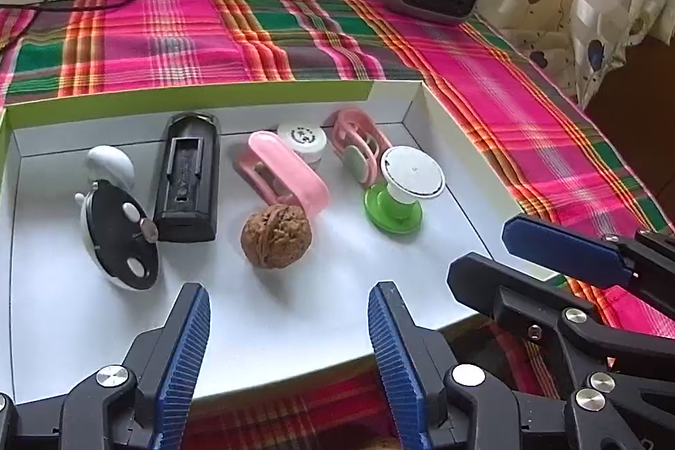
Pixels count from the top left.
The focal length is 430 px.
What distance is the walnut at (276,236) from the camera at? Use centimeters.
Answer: ~17.0cm
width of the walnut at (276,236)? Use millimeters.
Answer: ~30mm
